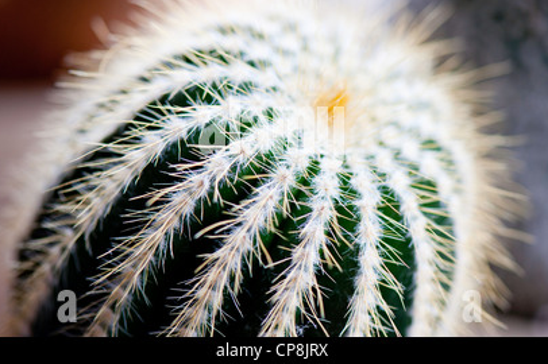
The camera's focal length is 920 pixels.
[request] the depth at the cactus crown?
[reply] 12.7 centimetres
